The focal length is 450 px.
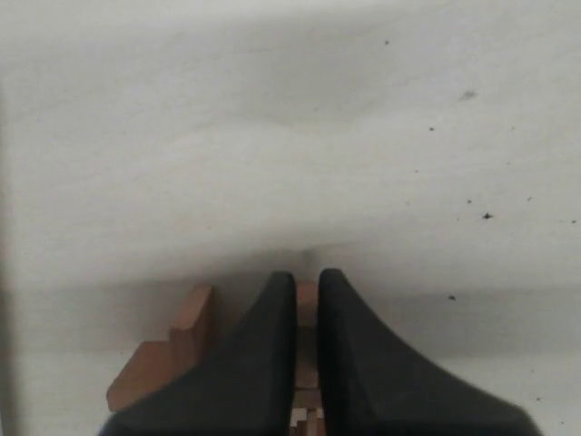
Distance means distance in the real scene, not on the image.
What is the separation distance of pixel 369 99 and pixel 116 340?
4.24 inches

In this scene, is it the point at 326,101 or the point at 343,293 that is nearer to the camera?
the point at 343,293

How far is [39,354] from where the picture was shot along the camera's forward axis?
147 millimetres

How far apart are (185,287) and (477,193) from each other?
0.09 meters

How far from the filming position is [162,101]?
12.4 centimetres

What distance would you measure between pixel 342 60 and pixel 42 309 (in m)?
0.12

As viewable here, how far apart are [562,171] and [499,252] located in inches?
1.10

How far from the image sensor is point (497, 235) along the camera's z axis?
0.13m

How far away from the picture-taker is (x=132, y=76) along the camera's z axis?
0.403 feet

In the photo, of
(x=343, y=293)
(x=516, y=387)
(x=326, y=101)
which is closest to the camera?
(x=343, y=293)

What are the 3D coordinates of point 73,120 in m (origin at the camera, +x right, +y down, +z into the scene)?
(-0.060, -0.022, 0.127)

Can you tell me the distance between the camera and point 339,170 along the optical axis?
0.416 ft

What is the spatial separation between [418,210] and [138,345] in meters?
0.10

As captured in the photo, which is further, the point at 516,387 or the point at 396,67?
the point at 516,387

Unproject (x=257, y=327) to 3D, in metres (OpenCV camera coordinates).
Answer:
(-0.006, 0.024, 0.085)

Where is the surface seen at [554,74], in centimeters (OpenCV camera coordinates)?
(6.9, -3.3, 11.8)

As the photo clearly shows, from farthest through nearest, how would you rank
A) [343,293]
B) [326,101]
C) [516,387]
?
[516,387]
[326,101]
[343,293]

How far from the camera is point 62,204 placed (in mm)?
133

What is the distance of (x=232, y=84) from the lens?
0.400 feet

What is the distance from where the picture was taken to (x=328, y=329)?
9.2 cm

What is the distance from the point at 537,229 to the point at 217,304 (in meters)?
0.10

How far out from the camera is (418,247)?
13.2cm
